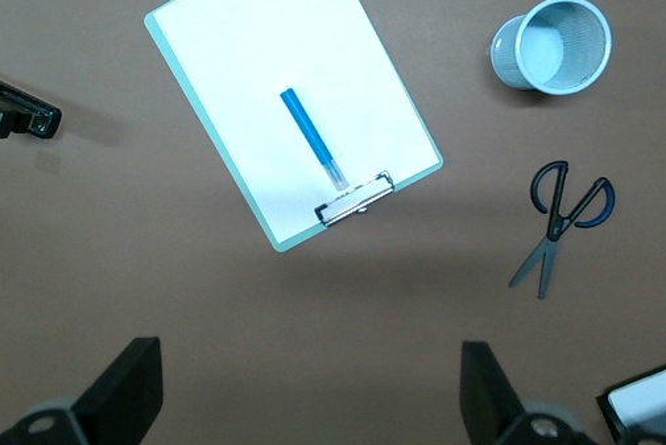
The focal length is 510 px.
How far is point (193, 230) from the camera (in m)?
0.601
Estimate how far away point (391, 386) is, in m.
0.622
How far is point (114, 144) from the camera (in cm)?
59.0
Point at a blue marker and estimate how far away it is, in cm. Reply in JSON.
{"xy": [289, 97], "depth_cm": 56.8}
